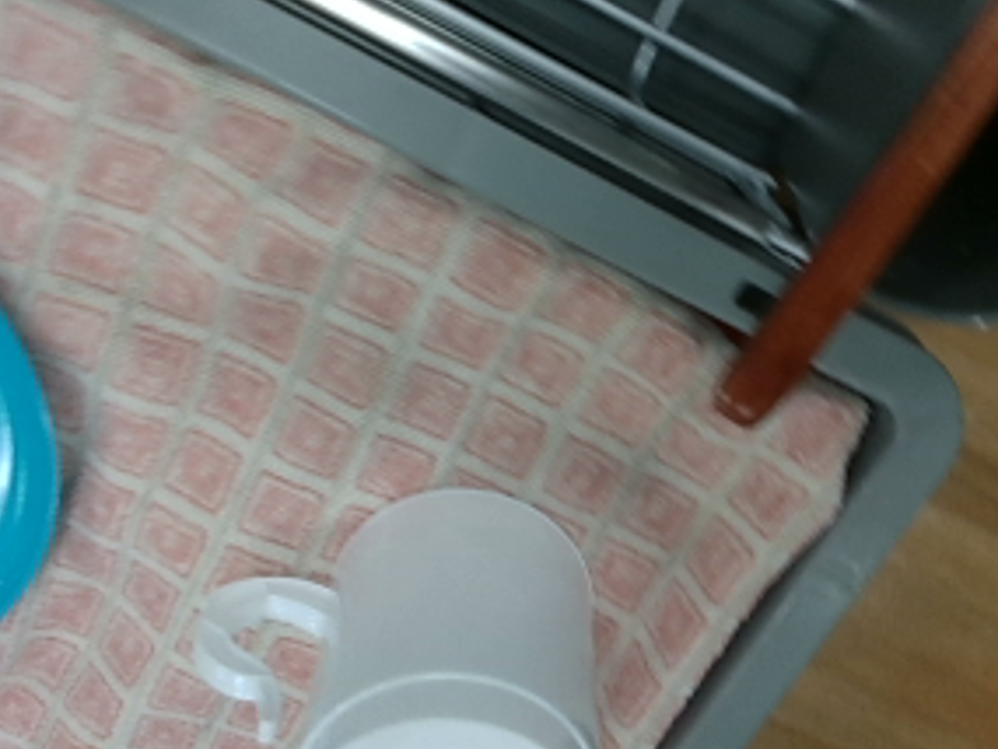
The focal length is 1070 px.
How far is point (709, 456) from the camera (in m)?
0.27
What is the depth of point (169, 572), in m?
0.29
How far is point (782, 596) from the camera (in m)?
0.27
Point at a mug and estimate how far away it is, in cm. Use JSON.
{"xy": [449, 628], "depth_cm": 23.3}
